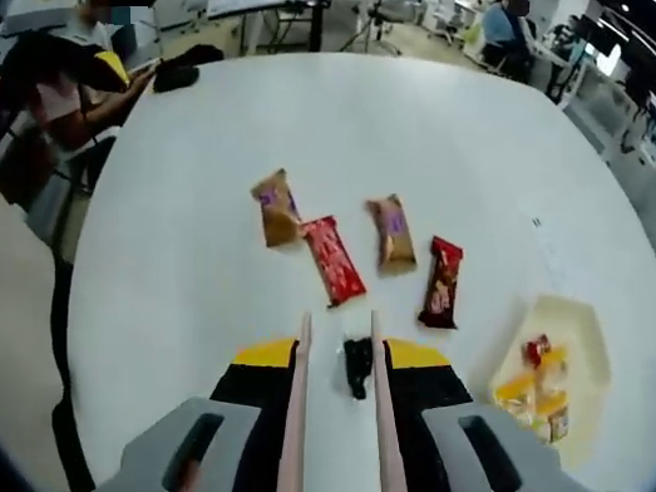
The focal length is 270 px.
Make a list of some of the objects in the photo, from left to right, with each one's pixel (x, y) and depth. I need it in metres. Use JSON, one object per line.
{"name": "small black object", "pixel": [166, 79], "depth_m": 0.371}
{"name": "brown snack packet", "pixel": [280, 215], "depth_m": 0.229}
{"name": "red snack packet", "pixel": [343, 281], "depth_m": 0.215}
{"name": "small black object", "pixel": [358, 353], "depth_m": 0.188}
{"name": "brown snack packet", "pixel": [395, 245], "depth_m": 0.235}
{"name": "dark red snack packet", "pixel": [438, 310], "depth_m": 0.208}
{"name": "yellow snack packet", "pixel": [517, 397], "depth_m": 0.156}
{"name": "red snack packet", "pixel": [533, 350], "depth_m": 0.185}

